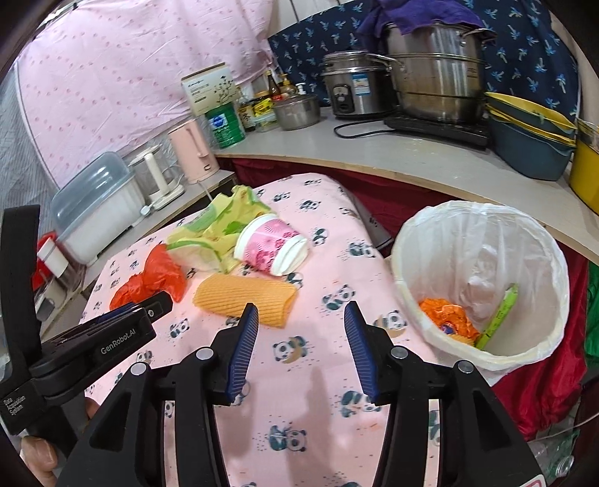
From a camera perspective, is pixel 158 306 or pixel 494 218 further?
pixel 494 218

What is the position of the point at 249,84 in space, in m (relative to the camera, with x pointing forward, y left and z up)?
(1.017, 0.286, 0.922)

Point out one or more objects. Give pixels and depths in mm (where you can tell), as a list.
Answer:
- orange wrapper [447, 318]: 326 mm
- lined bin [483, 281]: 313 mm
- orange sleeve [245, 296]: 262 mm
- green stick [500, 315]

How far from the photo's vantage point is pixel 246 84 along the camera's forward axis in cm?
100.3

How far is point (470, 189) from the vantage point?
284 mm

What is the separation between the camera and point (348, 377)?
18.0cm

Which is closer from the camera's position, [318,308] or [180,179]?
[318,308]

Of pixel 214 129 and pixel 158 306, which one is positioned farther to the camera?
pixel 214 129

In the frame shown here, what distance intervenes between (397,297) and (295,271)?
0.135 m

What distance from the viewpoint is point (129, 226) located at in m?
0.690

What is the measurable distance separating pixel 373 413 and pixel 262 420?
0.324 feet

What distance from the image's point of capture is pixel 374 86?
1.901 feet

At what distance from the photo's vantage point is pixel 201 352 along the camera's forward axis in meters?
0.074

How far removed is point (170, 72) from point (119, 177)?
533 mm

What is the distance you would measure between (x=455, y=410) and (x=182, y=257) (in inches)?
13.51

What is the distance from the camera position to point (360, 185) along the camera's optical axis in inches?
21.07

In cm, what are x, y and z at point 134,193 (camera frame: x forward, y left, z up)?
(66.2, 60.0, 21.1)

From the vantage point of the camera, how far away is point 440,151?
0.399 meters
